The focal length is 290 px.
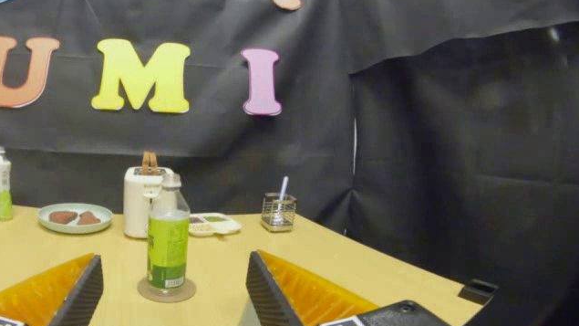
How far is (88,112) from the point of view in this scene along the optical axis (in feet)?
2.410

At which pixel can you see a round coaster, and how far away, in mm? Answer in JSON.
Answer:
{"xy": [166, 289], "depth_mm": 379}

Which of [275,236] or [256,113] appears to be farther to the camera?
[256,113]

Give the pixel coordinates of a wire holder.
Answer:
(279,211)

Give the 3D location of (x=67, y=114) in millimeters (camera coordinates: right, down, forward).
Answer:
(-662, -167, 695)

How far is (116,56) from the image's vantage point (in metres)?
0.771

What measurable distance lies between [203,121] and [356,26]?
0.853 metres

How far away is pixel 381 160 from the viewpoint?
117.4 centimetres

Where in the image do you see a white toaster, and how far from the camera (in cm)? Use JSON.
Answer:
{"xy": [141, 199], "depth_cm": 58.0}

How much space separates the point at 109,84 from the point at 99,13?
0.317 m

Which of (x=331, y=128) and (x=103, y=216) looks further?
(x=331, y=128)

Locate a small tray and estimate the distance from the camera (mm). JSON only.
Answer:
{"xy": [214, 225], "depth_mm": 741}

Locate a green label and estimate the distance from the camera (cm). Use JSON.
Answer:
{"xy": [168, 236], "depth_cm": 37.4}

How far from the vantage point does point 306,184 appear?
1182 millimetres

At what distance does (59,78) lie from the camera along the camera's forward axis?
0.668 meters

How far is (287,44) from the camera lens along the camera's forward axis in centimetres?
109.1

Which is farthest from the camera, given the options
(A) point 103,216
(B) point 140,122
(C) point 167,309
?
(B) point 140,122

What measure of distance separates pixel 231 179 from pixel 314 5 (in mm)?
954

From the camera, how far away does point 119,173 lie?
79.8 centimetres

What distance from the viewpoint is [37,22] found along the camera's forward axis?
0.593 meters

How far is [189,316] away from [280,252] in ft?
1.054

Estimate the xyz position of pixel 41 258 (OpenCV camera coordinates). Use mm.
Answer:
(-406, 213, 351)
